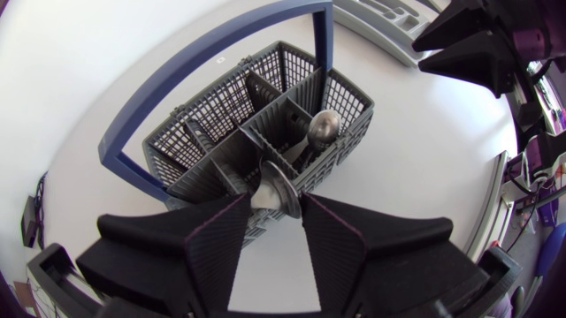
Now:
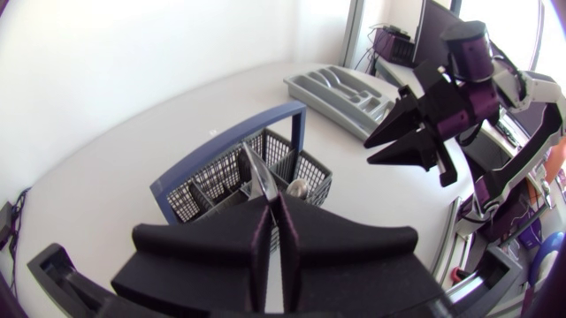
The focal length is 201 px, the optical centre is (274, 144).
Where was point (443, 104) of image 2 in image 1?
moved
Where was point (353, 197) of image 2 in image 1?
[395, 134]
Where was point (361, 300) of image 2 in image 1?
on the gripper
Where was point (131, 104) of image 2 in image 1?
[129, 49]
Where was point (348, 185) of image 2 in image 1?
[389, 117]
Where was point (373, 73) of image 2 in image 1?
out of view
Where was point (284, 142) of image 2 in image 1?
[307, 59]
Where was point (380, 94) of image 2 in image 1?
[417, 14]
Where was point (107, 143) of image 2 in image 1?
[109, 97]
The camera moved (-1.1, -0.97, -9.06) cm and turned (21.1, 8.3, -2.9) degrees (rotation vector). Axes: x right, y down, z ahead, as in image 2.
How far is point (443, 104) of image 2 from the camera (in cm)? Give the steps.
Match in image 1: it moved, so can't triangulate
Estimated depth ≈ 14.8 cm
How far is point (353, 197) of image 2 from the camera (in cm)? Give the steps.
Match in image 1: (395, 134)
Lens distortion: too large to triangulate
Estimated depth ≈ 39.3 cm
